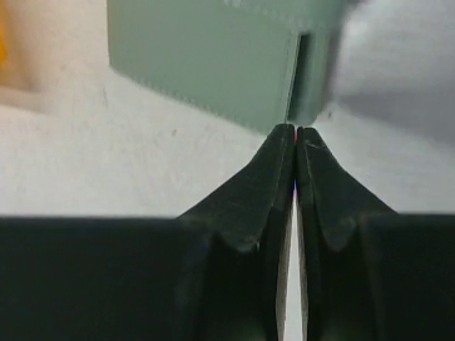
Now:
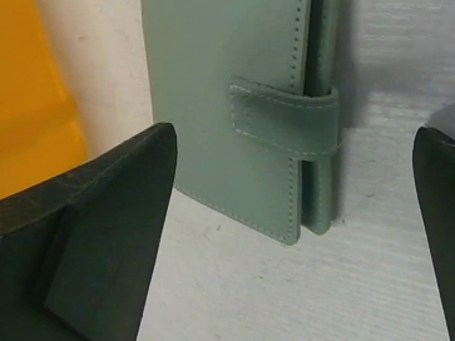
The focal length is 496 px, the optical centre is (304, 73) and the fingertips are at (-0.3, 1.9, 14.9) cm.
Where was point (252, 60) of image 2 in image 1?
out of view
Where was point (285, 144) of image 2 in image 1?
[285, 15]
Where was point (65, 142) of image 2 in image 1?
out of view
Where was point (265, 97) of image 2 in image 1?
out of view
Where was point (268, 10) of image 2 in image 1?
out of view
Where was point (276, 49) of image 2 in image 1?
out of view
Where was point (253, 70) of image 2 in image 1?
out of view
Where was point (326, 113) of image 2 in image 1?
out of view
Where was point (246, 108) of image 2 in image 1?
out of view
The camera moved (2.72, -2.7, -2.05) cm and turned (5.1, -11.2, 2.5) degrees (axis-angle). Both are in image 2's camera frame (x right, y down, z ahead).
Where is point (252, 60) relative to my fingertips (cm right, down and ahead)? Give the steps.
Match in image 1: out of view, so can't triangulate
Depth by eye: about 15.5 cm
Right of the camera = (x - centre x) * depth / focal length = (252 - 304) * 15.5 / 496 = -1.6 cm
Down from the camera = (y - centre y) * depth / focal length = (60 - 73) * 15.5 / 496 = -0.4 cm
Offset = (right, down, depth) - fingertips = (-1.6, -0.4, 15.5) - (-0.3, 1.9, 14.9) = (-1.3, -2.3, 0.6) cm
Between the fingers? no
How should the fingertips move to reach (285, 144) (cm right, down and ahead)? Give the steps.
Match in image 1: (285, 15)
Lens distortion: small
Without the rotation = (285, 15) rotated by (-5.1, 11.2, -2.5) degrees = (381, 58)
Disparity in x = 381 - 285 = 96 px
Pixels from centre = 381 - 304 = 77 px
Depth = (focal length * move right - pixels from centre * move ahead) / disparity = (496 * 2.72 - 77 * (-2.05)) / 96 = (1349.12 - (-157.85)) / 96 = 1506.97 / 96 = 15.7 cm
Right of the camera = (x - centre x) * depth / focal length = (285 - 304) * 15.7 / 496 = -0.6 cm
Down from the camera = (y - centre y) * depth / focal length = (144 - 73) * 15.7 / 496 = 2.2 cm
Offset = (right, down, depth) - fingertips = (-0.6, 2.2, 15.7) - (-0.3, 1.9, 14.9) = (-0.3, 0.3, 0.8) cm
Between the fingers? yes
